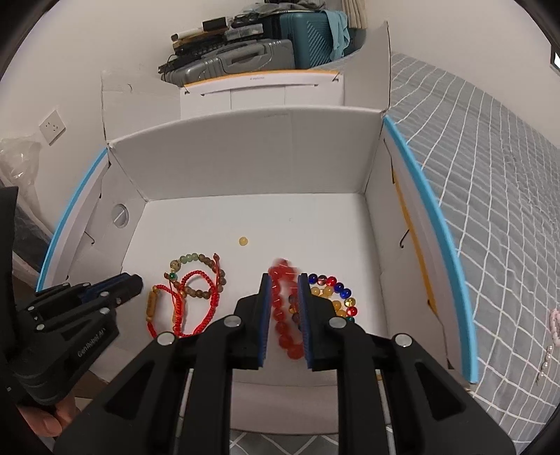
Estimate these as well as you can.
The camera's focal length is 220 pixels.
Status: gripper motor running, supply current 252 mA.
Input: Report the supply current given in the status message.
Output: 252 mA
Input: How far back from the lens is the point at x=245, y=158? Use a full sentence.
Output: Relative to the camera, the point at x=245, y=158 sits at a depth of 23.0 centimetres.
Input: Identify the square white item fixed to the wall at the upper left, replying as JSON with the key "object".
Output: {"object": "wall socket"}
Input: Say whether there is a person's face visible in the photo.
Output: No, no face is visible.
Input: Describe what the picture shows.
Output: A black gripper reaches over an open white container with blue edging that holds several colourful beaded pieces of jewellery, on a grey striped surface with luggage in the background.
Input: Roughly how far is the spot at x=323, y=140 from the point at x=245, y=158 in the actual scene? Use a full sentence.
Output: The vector from the spot at x=323, y=140 to the point at x=245, y=158 has a length of 8.8 centimetres.
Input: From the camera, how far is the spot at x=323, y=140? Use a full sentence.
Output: From where the picture was taken, the spot at x=323, y=140 is about 20.8 centimetres away.
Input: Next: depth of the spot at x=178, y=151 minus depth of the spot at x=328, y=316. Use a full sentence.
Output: Relative to the spot at x=328, y=316, the spot at x=178, y=151 is further back by 13.3 centimetres.
